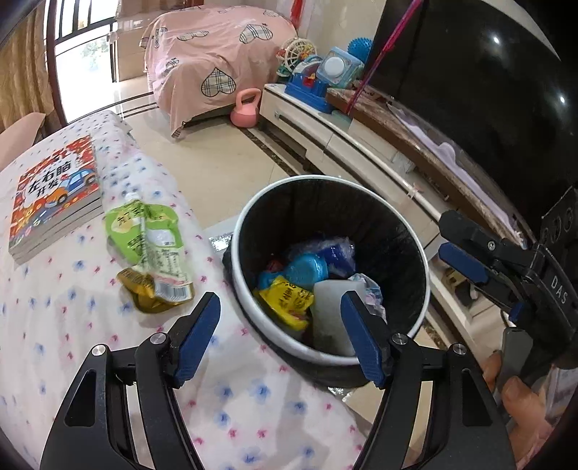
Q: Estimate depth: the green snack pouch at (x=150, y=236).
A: Around 173 millimetres
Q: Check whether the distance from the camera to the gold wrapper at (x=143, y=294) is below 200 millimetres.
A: Yes
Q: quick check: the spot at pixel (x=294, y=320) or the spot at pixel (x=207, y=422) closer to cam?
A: The spot at pixel (x=207, y=422)
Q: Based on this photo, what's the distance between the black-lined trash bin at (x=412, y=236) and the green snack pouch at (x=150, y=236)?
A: Around 267 millimetres
